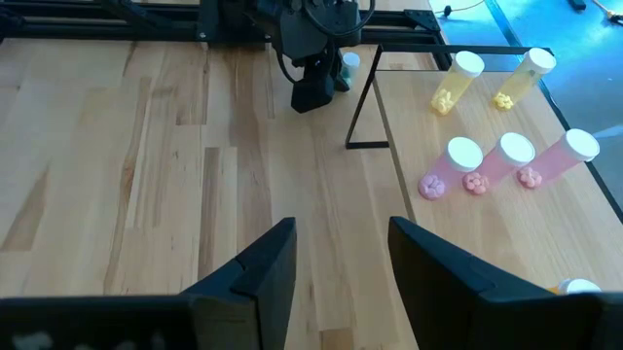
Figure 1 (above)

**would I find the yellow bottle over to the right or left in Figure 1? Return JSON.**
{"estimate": "right"}

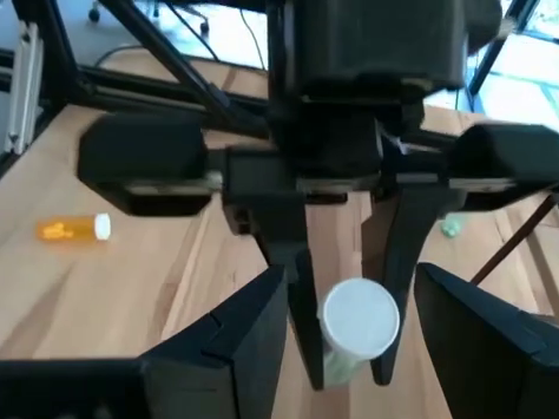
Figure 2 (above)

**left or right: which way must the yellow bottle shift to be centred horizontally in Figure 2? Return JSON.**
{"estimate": "right"}

